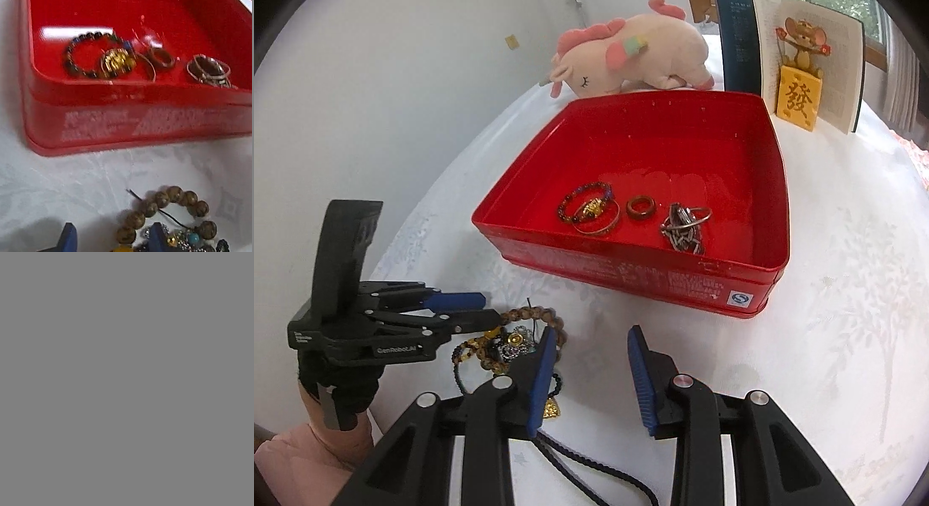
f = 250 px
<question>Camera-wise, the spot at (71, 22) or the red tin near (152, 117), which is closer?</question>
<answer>the red tin near (152, 117)</answer>
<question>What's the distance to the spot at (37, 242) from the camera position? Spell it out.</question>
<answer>twelve centimetres</answer>
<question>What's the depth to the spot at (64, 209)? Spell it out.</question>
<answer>thirteen centimetres</answer>
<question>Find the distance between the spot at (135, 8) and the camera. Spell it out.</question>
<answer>twenty-eight centimetres</answer>
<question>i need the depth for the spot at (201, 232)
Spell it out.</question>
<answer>fourteen centimetres</answer>
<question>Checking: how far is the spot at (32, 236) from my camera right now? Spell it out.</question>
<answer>twelve centimetres</answer>
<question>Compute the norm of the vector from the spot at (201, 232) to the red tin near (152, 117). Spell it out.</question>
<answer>eight centimetres</answer>
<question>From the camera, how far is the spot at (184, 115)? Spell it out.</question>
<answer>fifteen centimetres</answer>
